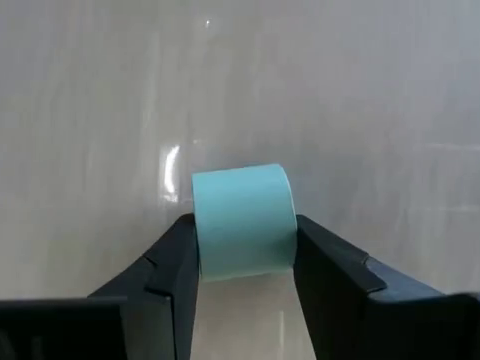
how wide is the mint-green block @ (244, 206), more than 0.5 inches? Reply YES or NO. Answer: YES
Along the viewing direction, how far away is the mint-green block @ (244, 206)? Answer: Approx. 3.8 inches
